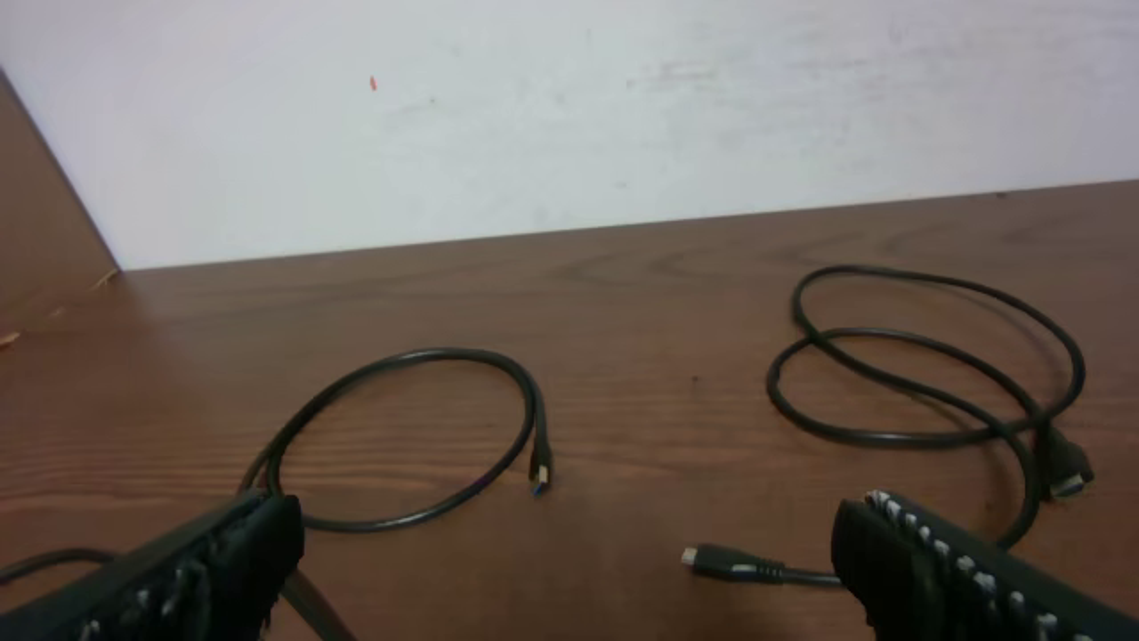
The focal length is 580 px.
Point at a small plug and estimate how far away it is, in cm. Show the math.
Pixel: (718, 561)
Edges: (682, 555), (781, 575)
Size in the image = sqrt((781 - 682)^2 + (575 - 555)^2) = 101 px
True size ≈ 4.5 cm
Depth = focal length * true size / size in the image = 580 * 4.5 / 101 = 25.8 cm
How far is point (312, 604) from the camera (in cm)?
27.9
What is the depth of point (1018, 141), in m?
0.57
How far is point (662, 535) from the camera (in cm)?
29.2
